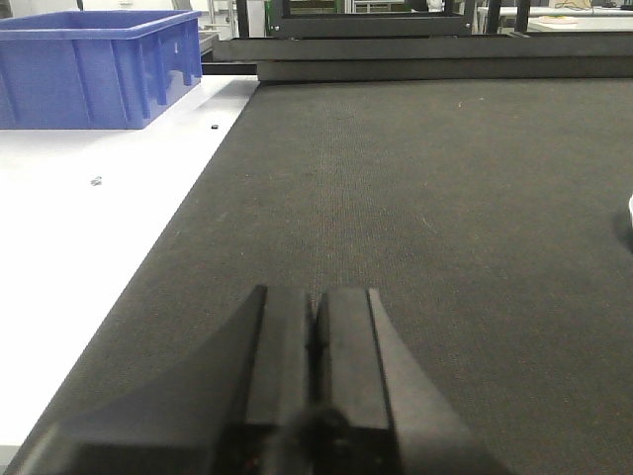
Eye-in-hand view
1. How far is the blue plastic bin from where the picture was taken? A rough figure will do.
around 806 millimeters
